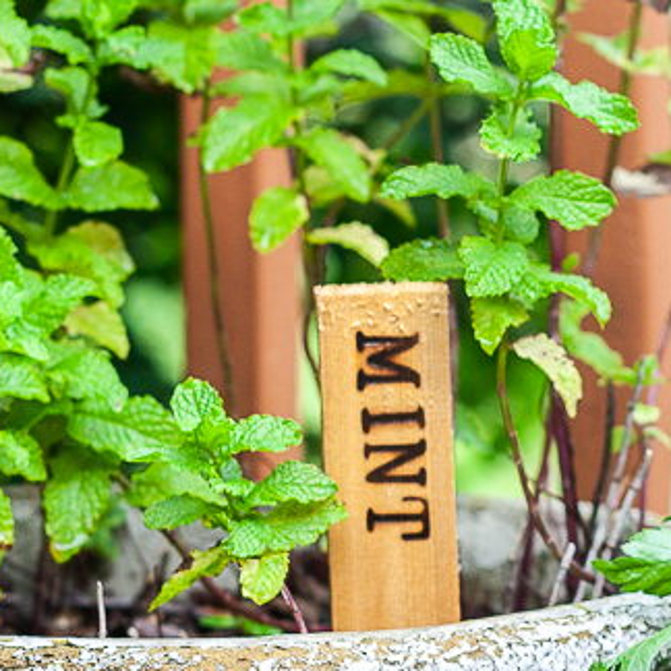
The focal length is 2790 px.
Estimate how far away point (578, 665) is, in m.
0.803
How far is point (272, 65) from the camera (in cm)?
93.2
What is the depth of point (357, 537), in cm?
84.4
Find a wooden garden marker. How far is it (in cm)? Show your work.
Pixel: (390, 452)
Edge pixels: (382, 282), (394, 626)
Apparent size = √((394 - 382)² + (626 - 282)²) = 344 px
Real size ≈ 10.4 cm
Distance = focal length × real size / apparent size = 2790 × 10.4 / 344 = 84.3 cm
